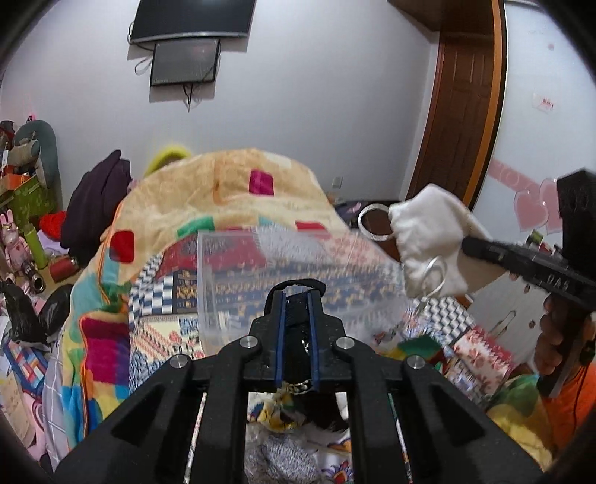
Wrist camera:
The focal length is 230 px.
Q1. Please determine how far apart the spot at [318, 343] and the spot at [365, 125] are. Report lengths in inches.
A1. 76.8 in

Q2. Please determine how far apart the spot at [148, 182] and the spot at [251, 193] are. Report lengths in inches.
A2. 14.1 in

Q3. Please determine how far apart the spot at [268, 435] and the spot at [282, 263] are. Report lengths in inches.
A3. 11.3 in

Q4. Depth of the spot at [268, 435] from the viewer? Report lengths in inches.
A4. 5.3 in

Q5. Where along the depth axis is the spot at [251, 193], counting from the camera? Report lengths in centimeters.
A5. 69.5 cm

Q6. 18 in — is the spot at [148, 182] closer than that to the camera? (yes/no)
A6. no

